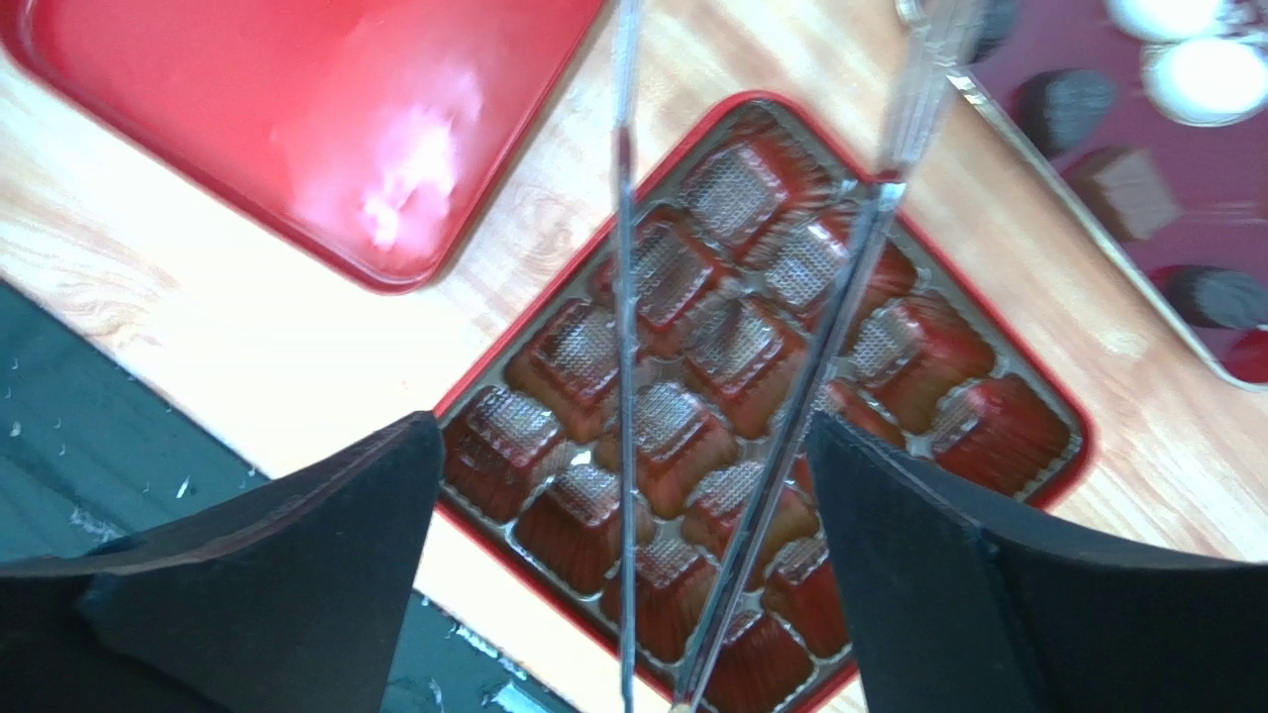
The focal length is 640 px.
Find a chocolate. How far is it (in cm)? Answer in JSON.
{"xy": [1115, 181], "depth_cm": 24.2}
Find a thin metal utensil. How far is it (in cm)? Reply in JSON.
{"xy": [944, 36], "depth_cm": 23.8}
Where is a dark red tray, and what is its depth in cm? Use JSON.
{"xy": [341, 110], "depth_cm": 25.1}
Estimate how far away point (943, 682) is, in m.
0.09
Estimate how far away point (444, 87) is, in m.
0.25
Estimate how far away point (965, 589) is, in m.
0.08
